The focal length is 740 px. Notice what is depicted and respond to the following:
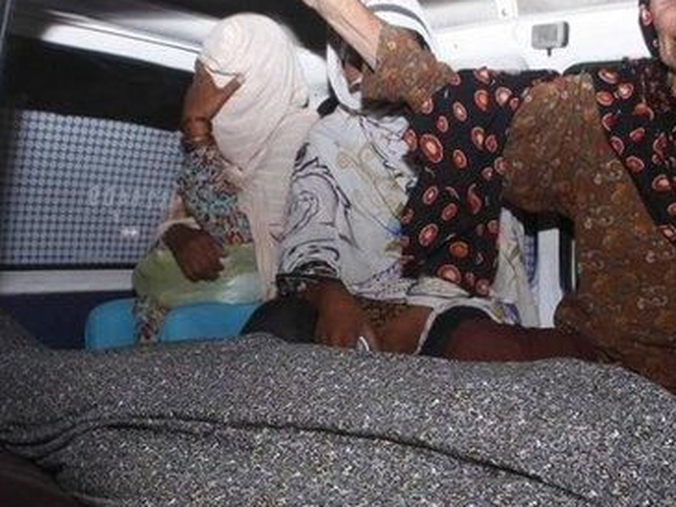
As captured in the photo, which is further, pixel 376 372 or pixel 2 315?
pixel 2 315

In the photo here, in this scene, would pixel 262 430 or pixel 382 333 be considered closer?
pixel 262 430

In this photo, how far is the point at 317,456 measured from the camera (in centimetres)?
107

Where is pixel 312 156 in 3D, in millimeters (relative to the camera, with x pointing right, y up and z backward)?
(-91, 354, -2719)

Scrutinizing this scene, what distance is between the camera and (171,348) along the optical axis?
1615 millimetres

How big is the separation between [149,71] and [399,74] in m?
1.19

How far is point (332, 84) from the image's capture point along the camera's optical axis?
2.72 m

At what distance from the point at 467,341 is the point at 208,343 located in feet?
2.20

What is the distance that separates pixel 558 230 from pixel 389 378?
1468 mm

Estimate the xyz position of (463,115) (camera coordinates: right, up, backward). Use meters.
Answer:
(0.36, 0.39, -2.09)

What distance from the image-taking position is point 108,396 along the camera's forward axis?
1.40m

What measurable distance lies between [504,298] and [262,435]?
141 cm

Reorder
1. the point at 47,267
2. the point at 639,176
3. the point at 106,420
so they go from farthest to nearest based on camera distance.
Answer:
the point at 47,267, the point at 639,176, the point at 106,420

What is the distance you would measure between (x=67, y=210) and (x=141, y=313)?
0.47m

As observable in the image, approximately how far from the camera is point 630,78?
6.44 ft

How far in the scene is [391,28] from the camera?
2027 millimetres

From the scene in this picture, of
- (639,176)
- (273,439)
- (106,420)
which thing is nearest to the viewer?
(273,439)

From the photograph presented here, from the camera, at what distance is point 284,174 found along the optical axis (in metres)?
2.96

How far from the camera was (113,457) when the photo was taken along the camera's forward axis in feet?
4.21

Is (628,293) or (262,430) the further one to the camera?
(628,293)

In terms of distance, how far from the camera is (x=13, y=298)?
2.82 metres

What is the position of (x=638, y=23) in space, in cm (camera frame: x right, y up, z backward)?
(82, 64, -196)

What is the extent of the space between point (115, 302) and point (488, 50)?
1.70 metres
